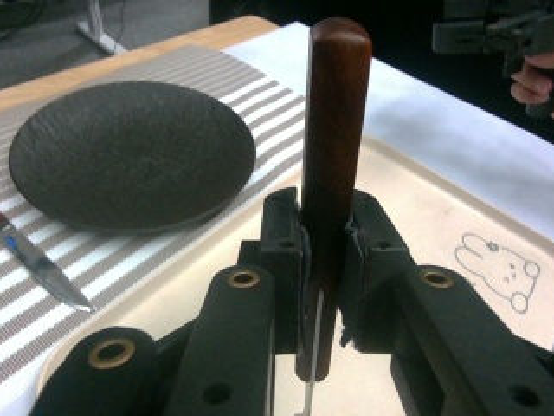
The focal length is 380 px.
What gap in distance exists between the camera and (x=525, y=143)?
19.41 inches

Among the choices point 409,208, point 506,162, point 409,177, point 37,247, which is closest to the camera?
point 37,247

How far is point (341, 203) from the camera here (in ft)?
0.283

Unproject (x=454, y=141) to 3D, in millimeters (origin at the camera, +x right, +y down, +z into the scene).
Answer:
(225, -84, 472)

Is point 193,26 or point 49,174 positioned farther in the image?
point 193,26

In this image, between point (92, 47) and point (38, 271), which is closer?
point (38, 271)

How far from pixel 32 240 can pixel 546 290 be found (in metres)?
0.429

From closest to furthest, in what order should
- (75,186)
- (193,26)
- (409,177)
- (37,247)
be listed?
(37,247)
(75,186)
(409,177)
(193,26)

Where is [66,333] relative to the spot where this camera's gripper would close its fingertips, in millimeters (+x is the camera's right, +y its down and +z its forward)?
(-148, 79, 133)

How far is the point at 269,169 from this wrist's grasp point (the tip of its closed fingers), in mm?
274

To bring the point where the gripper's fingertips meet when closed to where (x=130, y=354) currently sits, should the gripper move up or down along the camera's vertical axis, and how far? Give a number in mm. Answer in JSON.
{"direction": "down", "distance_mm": 20}

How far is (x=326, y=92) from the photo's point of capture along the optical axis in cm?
7.4

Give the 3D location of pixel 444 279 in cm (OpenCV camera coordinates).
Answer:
(3.1, 1.3, 6.9)

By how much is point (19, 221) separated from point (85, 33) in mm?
1770

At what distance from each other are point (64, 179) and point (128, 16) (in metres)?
1.954

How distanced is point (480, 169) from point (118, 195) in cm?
39.5

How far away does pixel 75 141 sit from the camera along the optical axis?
0.349 m

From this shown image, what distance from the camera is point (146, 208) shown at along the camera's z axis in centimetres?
30.8

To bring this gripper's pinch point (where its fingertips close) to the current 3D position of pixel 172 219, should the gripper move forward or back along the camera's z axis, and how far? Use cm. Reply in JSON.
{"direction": "forward", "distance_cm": 18.5}

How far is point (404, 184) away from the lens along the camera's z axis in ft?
1.297

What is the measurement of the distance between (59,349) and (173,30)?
6.497 feet

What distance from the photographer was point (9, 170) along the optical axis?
0.979 ft

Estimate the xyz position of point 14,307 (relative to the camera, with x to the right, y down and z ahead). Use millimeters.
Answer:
(-175, 66, 251)

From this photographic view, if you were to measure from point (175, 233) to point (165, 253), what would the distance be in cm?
2.1

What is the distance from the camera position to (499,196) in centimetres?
41.1

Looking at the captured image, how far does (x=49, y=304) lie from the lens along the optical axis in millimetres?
256

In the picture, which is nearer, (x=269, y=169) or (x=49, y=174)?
(x=49, y=174)
